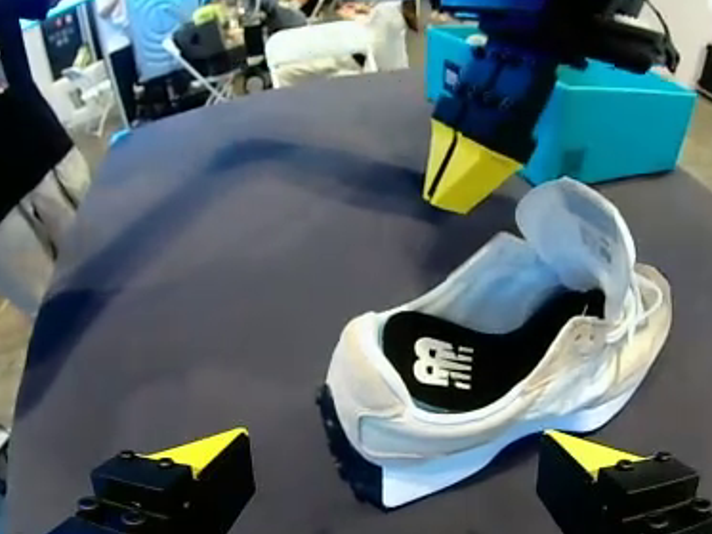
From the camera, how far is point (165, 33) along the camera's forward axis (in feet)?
7.958

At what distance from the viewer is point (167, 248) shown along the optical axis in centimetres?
43.6

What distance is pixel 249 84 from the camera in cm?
299.0

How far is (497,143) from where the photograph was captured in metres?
0.148

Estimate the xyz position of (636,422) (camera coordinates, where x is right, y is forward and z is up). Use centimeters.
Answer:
(20.9, 23.1, -11.6)

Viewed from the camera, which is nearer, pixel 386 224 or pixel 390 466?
pixel 390 466

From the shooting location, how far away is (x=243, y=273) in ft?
1.282

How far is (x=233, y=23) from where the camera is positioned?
93.04 inches

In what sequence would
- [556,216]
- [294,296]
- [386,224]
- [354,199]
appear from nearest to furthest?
[556,216], [294,296], [386,224], [354,199]

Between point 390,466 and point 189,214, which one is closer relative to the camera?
point 390,466

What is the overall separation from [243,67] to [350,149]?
240.2 centimetres

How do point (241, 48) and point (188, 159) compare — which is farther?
point (241, 48)

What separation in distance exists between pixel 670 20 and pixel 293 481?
5.387m

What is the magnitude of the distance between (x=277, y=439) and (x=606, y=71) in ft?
2.457

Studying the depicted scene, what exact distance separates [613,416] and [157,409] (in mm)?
357

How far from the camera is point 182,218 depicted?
1.571 ft

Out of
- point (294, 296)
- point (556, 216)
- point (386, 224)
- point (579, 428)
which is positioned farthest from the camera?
point (386, 224)

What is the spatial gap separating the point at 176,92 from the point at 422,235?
10.134 feet

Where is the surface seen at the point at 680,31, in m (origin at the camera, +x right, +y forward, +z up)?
(3.561, 2.845, 2.818)

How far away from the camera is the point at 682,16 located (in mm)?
2694

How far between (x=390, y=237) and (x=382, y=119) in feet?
1.032

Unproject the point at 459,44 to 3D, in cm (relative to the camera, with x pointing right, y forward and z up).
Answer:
(14.8, 53.2, 34.3)

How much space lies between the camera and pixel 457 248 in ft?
1.273
